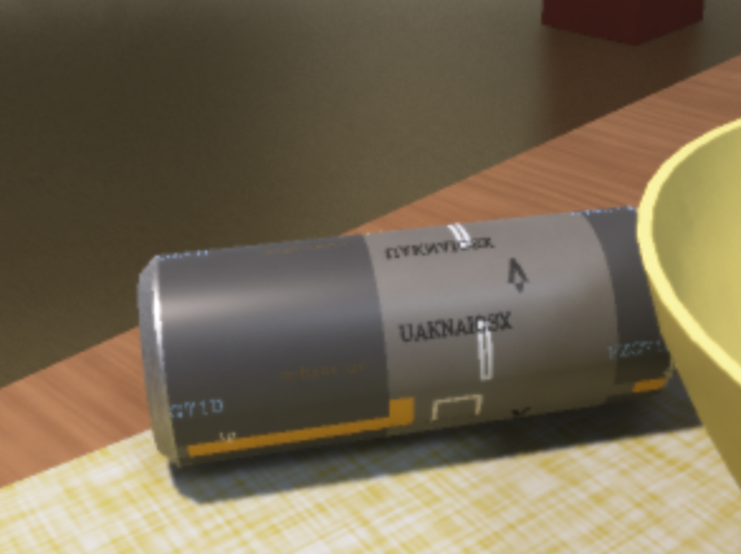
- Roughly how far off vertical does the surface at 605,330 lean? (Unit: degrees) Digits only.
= 19
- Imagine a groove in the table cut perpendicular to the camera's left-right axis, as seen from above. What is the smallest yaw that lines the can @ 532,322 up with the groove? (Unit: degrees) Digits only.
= 82
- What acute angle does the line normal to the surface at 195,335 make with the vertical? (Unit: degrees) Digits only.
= 47
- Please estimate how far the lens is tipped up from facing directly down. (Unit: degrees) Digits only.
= 61
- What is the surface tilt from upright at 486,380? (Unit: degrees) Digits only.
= 2
